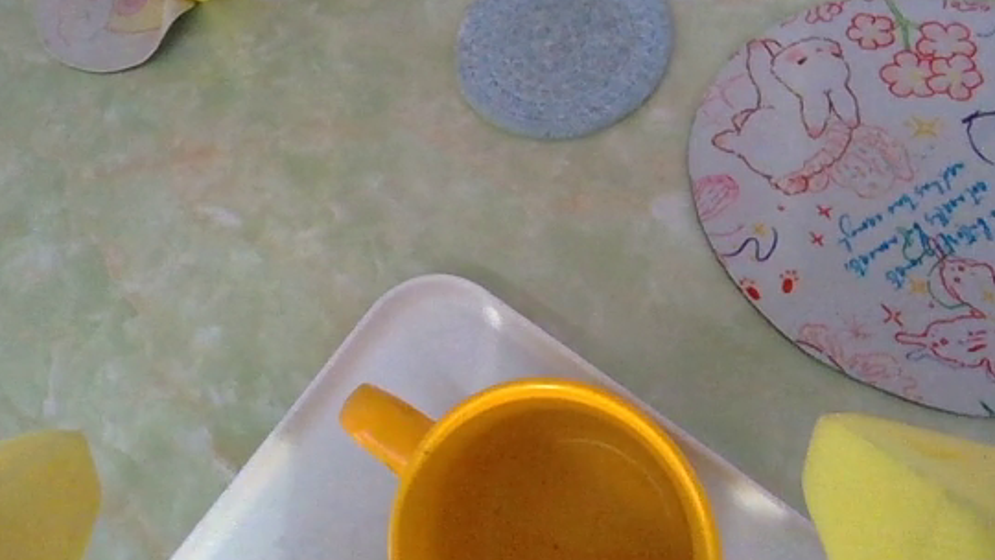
Of the two sideways gaps around the white rabbit-print coaster located at (874, 212), is the gap to the left border the smaller one?
no

In a selfie-style mirrored version of this photo, is the white rabbit-print coaster located at (874, 212) on the left side?
yes

To move the white tray located at (286, 509) away from the middle of the image, do I slide it right or left?
left

